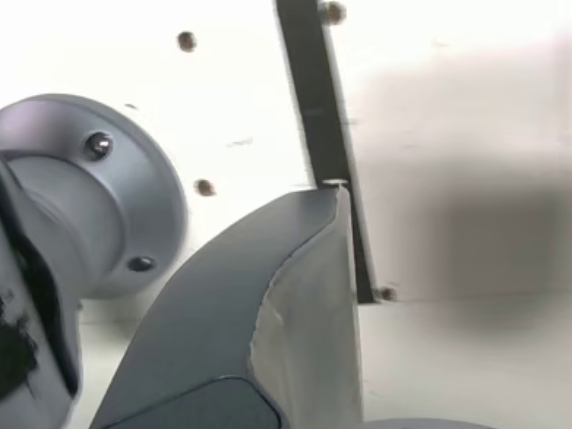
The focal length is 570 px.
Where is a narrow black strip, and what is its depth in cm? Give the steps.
Pixel: (312, 68)
Edges: (308, 153), (349, 144)
Size in pixels = √((349 − 308)² + (153 − 144)²) = 42 px
Physical size ≈ 1.9 cm
Distance = focal length × physical size ÷ size in pixels = 570 × 1.9 ÷ 42 = 25.8 cm
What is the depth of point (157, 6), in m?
0.23
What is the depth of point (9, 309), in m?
0.19
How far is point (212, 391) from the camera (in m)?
0.07
